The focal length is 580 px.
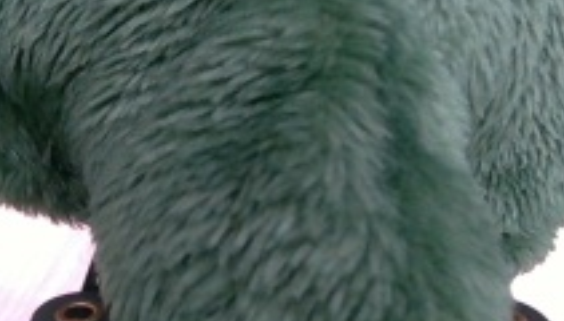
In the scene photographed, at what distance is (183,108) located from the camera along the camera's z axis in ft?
0.216

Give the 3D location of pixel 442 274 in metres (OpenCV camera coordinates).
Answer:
(0.017, 0.012, 0.064)

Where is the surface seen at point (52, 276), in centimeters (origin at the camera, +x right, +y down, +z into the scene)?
(-10.6, 5.4, 25.5)

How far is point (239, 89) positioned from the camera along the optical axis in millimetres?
65

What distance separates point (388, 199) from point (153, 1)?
0.035 metres

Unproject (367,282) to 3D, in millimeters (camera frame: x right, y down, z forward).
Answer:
(9, 13, 61)

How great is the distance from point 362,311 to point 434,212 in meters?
0.014

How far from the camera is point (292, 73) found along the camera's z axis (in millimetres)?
65

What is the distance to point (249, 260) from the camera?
0.206 ft

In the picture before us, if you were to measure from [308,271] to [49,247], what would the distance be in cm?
23.0

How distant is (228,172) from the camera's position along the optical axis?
6.4cm

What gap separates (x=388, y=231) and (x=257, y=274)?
0.57 inches

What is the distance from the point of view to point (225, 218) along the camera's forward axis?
0.064 m

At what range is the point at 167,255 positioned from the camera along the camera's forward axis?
0.214 ft

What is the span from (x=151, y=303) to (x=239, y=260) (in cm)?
1.3

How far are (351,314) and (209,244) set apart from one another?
0.017 meters

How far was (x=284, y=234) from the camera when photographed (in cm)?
6.2

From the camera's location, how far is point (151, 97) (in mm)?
67
